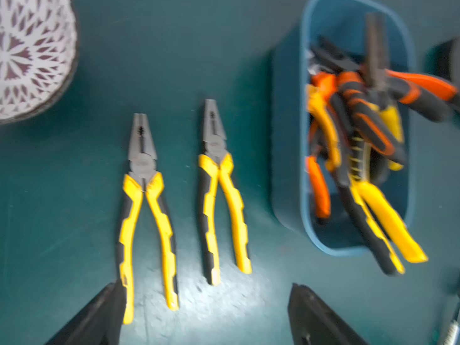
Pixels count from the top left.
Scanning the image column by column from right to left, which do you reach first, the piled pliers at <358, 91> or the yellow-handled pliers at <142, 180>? The piled pliers.
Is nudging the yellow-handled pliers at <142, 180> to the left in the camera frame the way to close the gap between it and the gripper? No.
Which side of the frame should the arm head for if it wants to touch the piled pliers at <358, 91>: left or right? Right.
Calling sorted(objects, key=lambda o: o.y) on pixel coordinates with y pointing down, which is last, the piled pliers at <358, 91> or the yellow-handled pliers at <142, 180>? The yellow-handled pliers.
